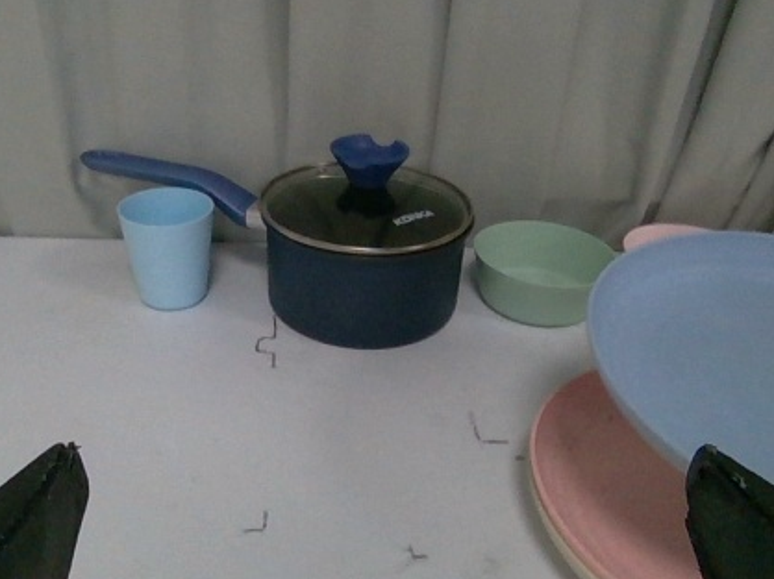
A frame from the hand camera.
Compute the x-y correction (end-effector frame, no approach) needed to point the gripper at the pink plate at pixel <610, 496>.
Relative to where the gripper currently aims, the pink plate at pixel <610, 496> lies 6.6 inches to the right and 9.6 inches down.
